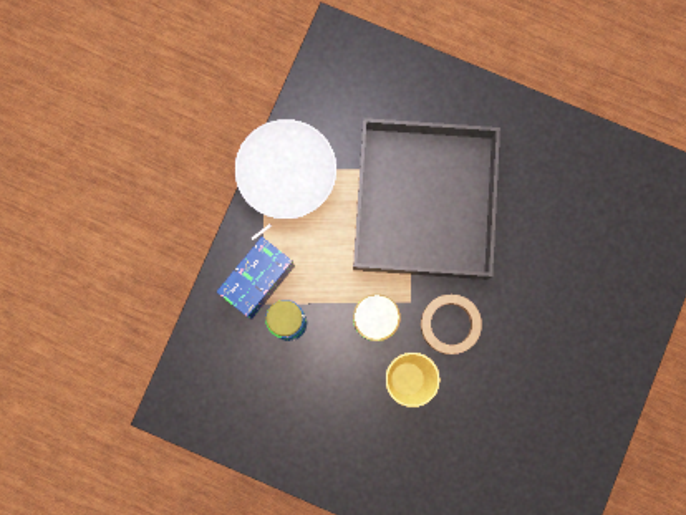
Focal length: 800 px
please estimate depth for the bin near (426, 199)
Round it. Say it as you would aloud.
=> one hundred fifty centimetres
Would the bowl near (285, 169) be more than 81 centimetres from the camera in this shot? True or false?
=> true
What's the distance to the spot at pixel (164, 370) from the camera position? Round it. Say it as you would aloud.
=> one hundred forty-five centimetres
Is the jar near (285, 320) nearer than 200 centimetres to the camera or not? True or false?
=> true
If I'm looking through this camera, how far away is the spot at pixel (469, 257)? Round it. Say it as you would aloud.
=> one hundred forty-eight centimetres
